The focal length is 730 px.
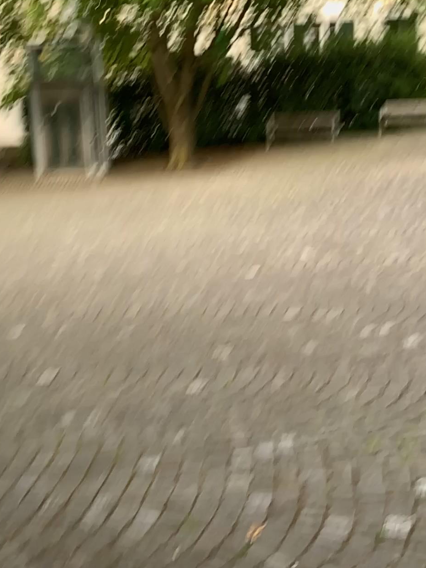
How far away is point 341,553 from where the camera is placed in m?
2.57

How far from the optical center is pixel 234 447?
3.42 metres

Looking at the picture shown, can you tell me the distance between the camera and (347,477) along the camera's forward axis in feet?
9.96

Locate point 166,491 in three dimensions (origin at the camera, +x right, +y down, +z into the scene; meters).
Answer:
(-0.20, 0.88, 3.09)

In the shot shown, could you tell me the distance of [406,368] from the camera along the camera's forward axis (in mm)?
4157

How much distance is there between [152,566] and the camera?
2.62 m

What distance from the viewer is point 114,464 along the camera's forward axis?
11.1 feet

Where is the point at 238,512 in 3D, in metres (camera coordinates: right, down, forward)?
(0.10, 0.90, 2.89)

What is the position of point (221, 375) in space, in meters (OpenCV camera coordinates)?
(0.05, 0.54, 4.35)

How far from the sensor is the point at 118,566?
2642 millimetres

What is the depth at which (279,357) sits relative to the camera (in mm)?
4536

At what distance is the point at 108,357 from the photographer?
16.0 ft
